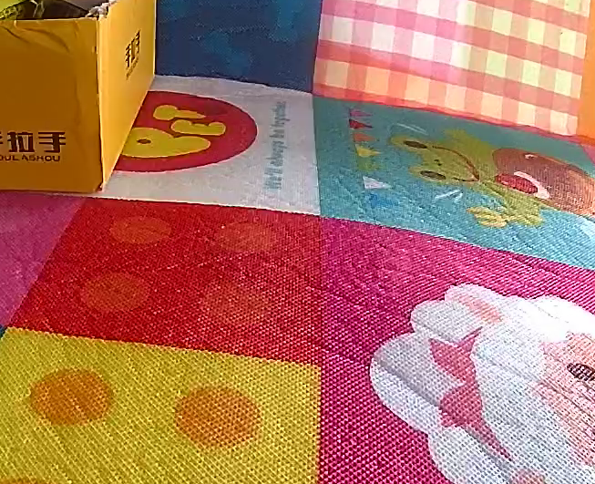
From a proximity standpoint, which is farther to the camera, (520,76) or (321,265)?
(520,76)

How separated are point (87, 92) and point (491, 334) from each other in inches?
7.11

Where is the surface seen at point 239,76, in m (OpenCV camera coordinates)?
(-0.036, -0.113, 0.453)

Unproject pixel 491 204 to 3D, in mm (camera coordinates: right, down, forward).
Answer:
(99, -21, 335)

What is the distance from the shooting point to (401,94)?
0.463 meters

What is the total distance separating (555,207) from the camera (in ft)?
1.151

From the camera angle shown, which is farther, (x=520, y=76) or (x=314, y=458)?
(x=520, y=76)

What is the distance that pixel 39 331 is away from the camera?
7.91 inches

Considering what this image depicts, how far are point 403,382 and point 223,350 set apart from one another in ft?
0.186

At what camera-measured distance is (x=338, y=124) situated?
409 mm

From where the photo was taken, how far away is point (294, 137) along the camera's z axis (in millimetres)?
379

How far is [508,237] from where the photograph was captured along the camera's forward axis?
1.002 feet

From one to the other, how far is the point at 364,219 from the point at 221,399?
13.2cm

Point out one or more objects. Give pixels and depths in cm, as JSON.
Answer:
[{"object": "mat", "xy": [132, 273], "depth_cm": 23.4}]

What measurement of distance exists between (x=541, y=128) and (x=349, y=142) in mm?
178

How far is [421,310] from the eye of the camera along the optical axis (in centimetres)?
24.1

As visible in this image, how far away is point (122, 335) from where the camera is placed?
0.671 ft

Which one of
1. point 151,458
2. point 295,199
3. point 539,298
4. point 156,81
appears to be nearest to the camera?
point 151,458
